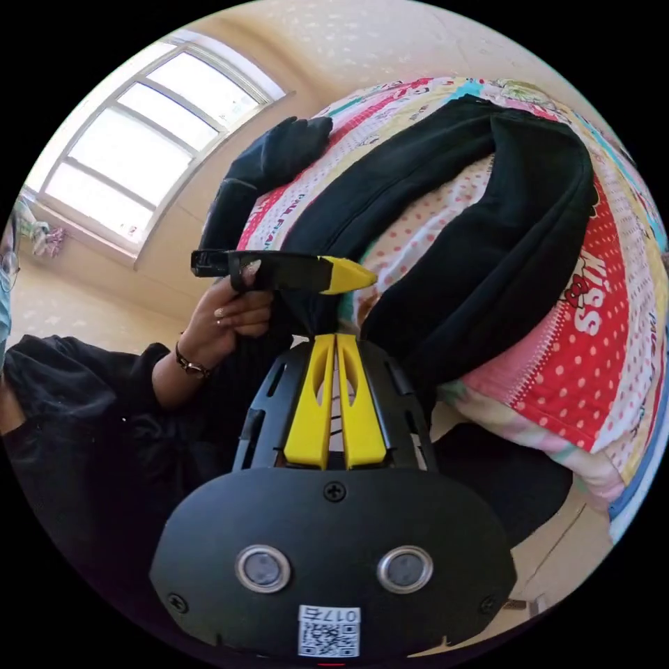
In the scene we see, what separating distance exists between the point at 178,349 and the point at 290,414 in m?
0.239

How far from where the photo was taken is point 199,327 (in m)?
0.192

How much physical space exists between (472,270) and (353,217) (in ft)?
0.548

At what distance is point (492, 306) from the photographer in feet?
0.419

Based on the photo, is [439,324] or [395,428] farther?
[439,324]

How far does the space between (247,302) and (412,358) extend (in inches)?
6.88

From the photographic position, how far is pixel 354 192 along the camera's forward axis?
245mm

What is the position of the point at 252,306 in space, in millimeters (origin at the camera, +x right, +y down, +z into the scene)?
(-87, -35, 193)

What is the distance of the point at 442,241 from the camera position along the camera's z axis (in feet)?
0.483

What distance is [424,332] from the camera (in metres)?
0.172

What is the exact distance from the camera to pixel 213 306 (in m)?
0.182

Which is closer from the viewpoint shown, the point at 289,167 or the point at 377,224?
the point at 377,224

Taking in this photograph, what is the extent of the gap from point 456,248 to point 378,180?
0.614 ft

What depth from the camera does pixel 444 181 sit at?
0.199 meters

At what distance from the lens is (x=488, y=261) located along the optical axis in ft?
0.421

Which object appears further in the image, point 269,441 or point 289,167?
point 289,167

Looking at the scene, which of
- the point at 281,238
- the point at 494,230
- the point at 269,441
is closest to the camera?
the point at 269,441

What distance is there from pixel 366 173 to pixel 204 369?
1.260 feet

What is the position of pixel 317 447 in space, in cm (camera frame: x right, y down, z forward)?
(-0.6, 3.7, 6.1)

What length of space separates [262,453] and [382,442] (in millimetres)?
42

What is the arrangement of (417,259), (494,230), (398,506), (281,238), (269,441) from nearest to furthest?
(398,506)
(269,441)
(494,230)
(417,259)
(281,238)

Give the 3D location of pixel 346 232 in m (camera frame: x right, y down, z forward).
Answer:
(0.016, -0.138, 0.228)

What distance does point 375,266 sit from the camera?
0.699ft
